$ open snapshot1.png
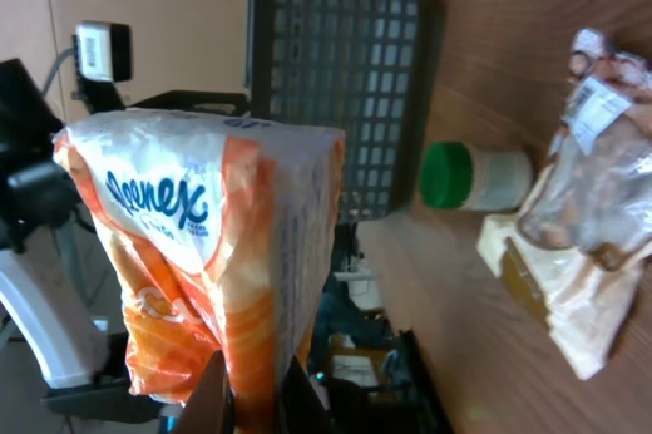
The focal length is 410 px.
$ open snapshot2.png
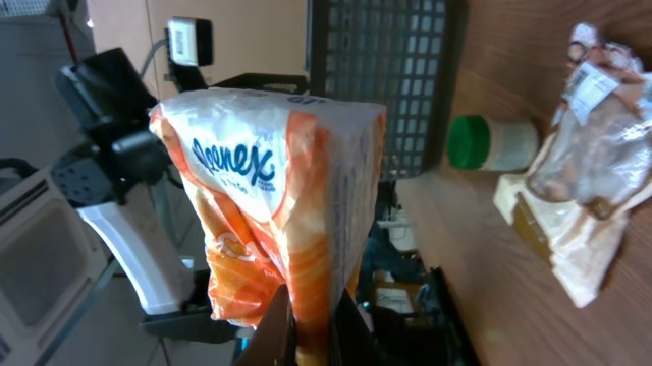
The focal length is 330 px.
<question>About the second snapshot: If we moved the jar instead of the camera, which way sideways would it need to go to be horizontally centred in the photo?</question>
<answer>left</answer>
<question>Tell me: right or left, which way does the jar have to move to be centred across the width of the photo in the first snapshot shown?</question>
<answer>left</answer>
